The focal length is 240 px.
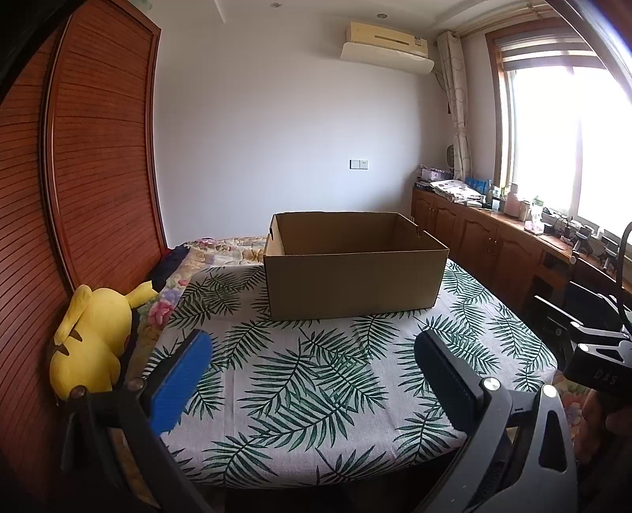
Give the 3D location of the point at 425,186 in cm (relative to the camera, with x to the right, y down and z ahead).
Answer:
(103.9, -70.5, 202.5)

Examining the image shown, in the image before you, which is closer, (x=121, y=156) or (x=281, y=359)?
(x=281, y=359)

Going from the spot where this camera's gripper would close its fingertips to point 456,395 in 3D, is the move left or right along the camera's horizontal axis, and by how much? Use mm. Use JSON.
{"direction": "right", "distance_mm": 53}

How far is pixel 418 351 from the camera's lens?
105 mm

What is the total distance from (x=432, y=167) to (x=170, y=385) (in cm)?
265.2

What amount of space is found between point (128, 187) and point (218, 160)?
1.22m

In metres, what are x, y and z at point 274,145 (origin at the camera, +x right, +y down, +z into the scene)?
(-0.346, -1.008, 1.911)

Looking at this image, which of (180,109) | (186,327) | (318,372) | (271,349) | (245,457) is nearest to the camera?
(245,457)

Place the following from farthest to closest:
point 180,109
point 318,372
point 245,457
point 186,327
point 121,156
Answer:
point 180,109 → point 121,156 → point 186,327 → point 318,372 → point 245,457

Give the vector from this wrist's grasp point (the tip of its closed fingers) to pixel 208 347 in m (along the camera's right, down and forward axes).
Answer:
(-0.051, 0.006, -0.026)

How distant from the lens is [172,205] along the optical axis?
197.5 cm

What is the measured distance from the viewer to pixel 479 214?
136.5 centimetres

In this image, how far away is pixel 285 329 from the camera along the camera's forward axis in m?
0.38

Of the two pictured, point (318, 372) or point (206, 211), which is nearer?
point (318, 372)

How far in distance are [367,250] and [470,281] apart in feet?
0.90

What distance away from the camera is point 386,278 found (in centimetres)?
37.3

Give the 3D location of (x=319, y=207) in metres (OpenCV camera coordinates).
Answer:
(0.049, -0.508, 2.211)

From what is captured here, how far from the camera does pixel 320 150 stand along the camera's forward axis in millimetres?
1984

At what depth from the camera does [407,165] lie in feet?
6.99

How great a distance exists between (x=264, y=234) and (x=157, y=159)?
1.30m

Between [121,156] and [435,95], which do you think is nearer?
[121,156]

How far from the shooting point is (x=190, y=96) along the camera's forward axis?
61.76 inches

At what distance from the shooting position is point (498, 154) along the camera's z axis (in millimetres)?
1412

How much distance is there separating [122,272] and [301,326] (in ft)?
2.84

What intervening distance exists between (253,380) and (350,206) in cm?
212.5

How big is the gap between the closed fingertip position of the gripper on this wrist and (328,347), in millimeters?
231

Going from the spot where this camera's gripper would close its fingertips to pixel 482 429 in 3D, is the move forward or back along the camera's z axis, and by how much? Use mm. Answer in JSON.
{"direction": "back", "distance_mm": 87}
